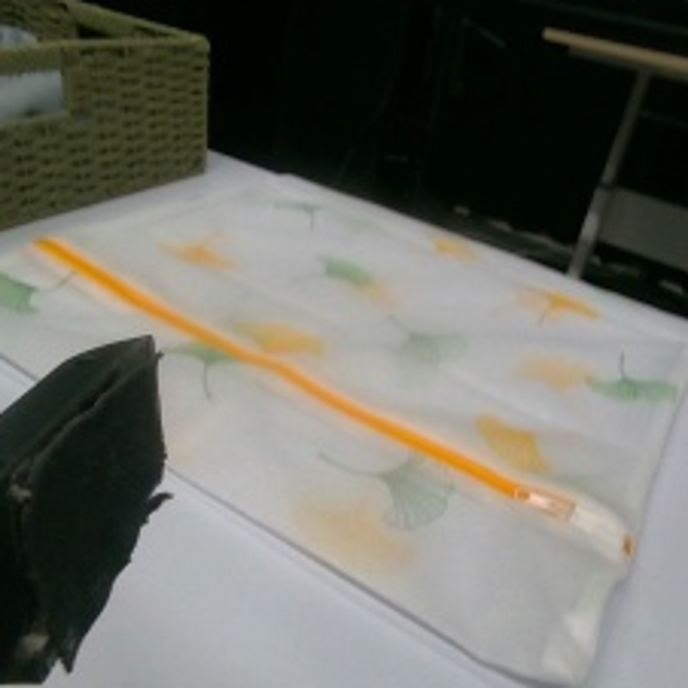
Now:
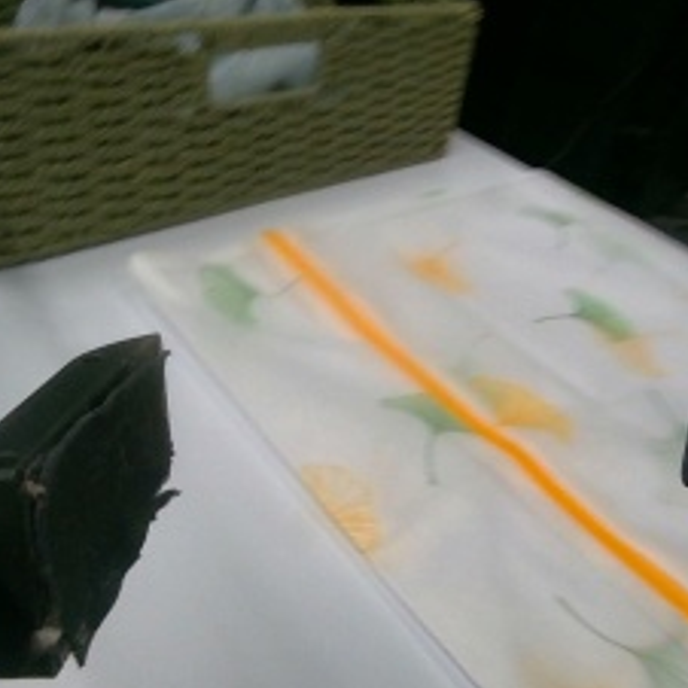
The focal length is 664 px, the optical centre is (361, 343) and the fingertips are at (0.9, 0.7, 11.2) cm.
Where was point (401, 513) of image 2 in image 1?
[184, 419]
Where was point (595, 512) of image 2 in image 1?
[347, 399]
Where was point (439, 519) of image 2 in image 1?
[216, 419]
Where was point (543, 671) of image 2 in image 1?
[311, 502]
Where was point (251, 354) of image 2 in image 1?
[33, 334]
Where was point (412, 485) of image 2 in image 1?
[192, 400]
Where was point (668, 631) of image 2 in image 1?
[403, 459]
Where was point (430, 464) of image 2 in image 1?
[205, 385]
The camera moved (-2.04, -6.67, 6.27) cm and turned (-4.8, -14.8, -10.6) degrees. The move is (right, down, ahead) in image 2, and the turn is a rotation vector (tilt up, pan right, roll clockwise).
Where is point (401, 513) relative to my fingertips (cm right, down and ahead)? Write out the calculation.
Match in image 1: (184, 419)
Lens distortion: small
With the camera's turn undone = (184, 419) rotated by (4.8, 14.8, 10.6) degrees = (354, 344)
Disparity in y = 344 - 513 = -169 px
Pixels from centre = 344 - 343 = 1 px
Depth = (focal length * move down - pixels from centre * move ahead) / disparity = (664 * (-6.67) - 1 * 6.27) / (-169) = (-4428.88 - 6.27) / (-169) = -4435.15 / (-169) = 26.2 cm
Right of the camera = (x - centre x) * depth / focal length = (401 - 361) * 26.2 / 664 = 1.6 cm
Down from the camera = (y - centre y) * depth / focal length = (513 - 343) * 26.2 / 664 = 6.7 cm
From the fingertips = (right, down, depth) - fingertips = (1.6, 6.7, 26.2) - (0.9, 0.7, 11.2) = (0.7, 6.0, 15.0) cm
Would closing now pinch that exact spot? no
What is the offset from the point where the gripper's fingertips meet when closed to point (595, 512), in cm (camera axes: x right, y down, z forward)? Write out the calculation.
Match in image 1: (347, 399)
Lens distortion: small
With the camera's turn undone = (347, 399) rotated by (4.8, 14.8, 10.6) degrees = (515, 357)
Disparity in y = 357 - 512 = -155 px
Pixels from centre = 357 - 343 = 14 px
Depth = (focal length * move down - pixels from centre * move ahead) / disparity = (664 * (-6.67) - 14 * 6.27) / (-155) = (-4428.88 - 87.78) / (-155) = -4516.66 / (-155) = 29.1 cm
Right of the camera = (x - centre x) * depth / focal length = (595 - 361) * 29.1 / 664 = 10.3 cm
Down from the camera = (y - centre y) * depth / focal length = (512 - 343) * 29.1 / 664 = 7.4 cm
From the fingertips = (right, down, depth) - fingertips = (10.3, 7.4, 29.1) - (0.9, 0.7, 11.2) = (9.4, 6.7, 17.9) cm
Would closing now pinch that exact spot? no
